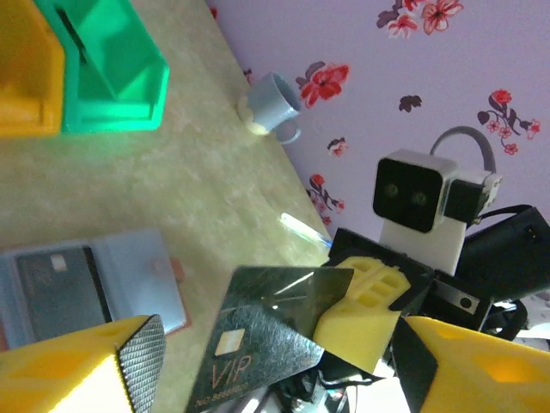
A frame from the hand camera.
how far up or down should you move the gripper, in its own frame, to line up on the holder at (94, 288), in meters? 0.111m down
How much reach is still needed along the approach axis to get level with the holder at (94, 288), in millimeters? approximately 125mm
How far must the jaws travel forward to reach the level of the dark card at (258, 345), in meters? approximately 0.016m
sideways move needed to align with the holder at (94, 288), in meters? 0.144m left
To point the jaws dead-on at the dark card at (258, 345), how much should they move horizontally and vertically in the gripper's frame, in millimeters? 8mm left, then 34mm down
